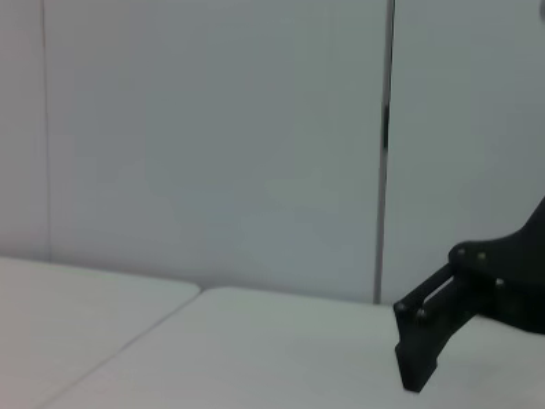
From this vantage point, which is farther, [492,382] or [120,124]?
[120,124]

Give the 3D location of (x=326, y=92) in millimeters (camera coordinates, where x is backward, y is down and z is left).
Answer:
(-784, -105, -51)

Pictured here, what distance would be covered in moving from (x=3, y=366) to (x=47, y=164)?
0.291m

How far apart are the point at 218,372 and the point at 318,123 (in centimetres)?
26.3

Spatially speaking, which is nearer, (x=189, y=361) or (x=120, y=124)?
(x=189, y=361)

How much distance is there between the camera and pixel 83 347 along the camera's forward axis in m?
0.696

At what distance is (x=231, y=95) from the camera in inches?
32.00

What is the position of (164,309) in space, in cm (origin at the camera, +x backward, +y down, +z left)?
(-78.3, 9.7, 10.0)

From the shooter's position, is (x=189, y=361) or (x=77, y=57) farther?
(x=77, y=57)

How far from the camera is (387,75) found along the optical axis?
76.5 cm

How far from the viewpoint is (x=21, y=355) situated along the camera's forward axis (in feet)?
2.222

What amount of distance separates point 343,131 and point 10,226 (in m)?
0.388

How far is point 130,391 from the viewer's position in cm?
61.8

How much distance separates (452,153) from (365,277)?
14.7 centimetres

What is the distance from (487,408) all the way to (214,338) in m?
0.234

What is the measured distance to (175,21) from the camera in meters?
0.814

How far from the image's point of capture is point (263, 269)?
2.763 feet

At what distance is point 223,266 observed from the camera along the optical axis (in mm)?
855

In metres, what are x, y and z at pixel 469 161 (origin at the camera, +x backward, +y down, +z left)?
(-0.758, -0.039, -0.179)

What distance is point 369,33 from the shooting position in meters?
0.760

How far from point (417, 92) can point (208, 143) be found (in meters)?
0.213
